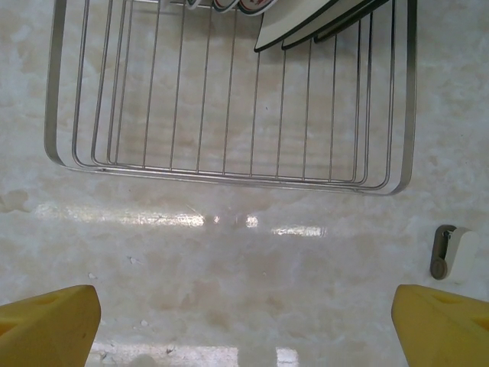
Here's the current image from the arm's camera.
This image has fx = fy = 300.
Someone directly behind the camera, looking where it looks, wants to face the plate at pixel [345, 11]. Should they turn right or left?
right
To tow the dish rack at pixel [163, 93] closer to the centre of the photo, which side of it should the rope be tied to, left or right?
right
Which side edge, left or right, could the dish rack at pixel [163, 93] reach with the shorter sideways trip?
left
